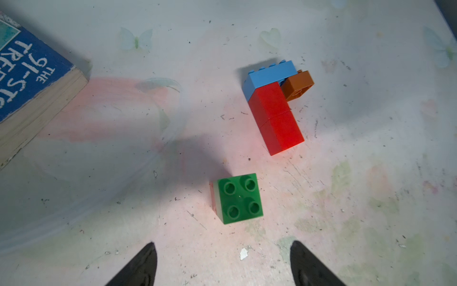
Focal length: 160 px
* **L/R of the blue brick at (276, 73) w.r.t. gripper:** right
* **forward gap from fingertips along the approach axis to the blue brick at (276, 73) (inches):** 6
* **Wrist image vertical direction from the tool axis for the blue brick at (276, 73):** up
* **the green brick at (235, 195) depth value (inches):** 5
